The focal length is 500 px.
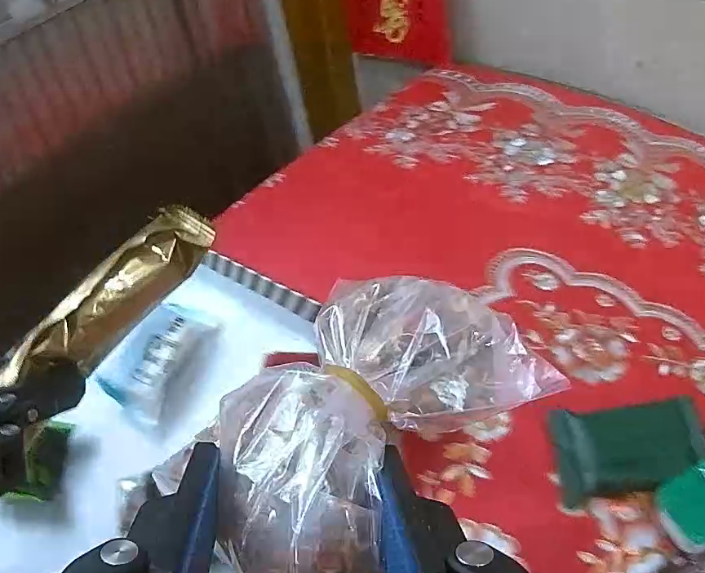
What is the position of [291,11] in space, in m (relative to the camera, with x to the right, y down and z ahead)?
(-0.072, -0.380, 0.613)

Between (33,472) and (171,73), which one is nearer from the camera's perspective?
(33,472)

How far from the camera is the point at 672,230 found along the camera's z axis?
348mm

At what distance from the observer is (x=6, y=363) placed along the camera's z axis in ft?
0.572

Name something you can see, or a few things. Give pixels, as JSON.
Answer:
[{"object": "clear bag", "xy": [341, 428]}]

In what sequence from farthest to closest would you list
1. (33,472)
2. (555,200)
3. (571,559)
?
(555,200), (33,472), (571,559)

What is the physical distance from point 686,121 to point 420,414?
548mm

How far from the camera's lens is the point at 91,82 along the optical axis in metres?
0.469

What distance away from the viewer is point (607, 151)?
0.433 m

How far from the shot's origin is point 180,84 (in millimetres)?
567

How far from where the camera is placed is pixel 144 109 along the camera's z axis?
54.1cm

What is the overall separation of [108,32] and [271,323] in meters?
0.403

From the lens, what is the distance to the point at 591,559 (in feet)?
0.639

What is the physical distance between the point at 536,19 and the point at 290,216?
397mm

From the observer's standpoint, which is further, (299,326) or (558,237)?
(558,237)

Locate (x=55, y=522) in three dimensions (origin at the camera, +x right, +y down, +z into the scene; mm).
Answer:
(-167, 132, 226)

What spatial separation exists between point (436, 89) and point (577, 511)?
0.475 meters

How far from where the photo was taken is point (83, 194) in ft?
1.693
